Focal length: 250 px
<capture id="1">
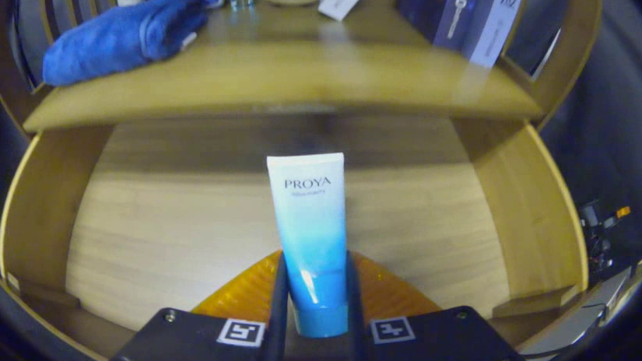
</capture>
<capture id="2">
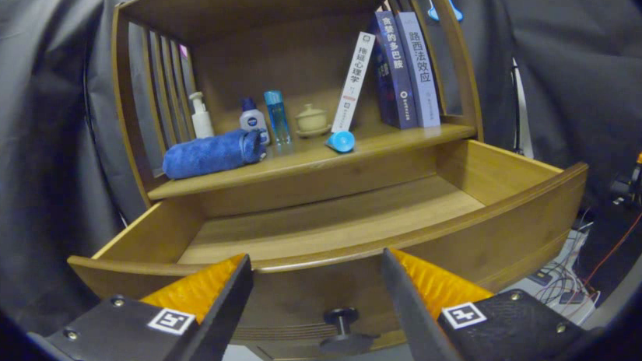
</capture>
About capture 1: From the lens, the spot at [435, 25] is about 20.2 centimetres away.
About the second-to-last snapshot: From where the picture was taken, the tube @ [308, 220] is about 12.4 centimetres away.
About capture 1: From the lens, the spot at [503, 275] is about 18.9 centimetres away.
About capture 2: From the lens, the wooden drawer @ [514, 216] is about 15.5 centimetres away.
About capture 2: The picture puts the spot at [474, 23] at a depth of 63.9 centimetres.
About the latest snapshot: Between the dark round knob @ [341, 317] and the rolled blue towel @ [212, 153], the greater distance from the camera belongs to the rolled blue towel.
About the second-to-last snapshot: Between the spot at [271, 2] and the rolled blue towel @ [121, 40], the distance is 23.2 centimetres.
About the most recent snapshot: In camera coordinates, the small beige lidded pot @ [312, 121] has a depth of 54.4 centimetres.
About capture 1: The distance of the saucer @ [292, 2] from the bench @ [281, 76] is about 20.5 centimetres.
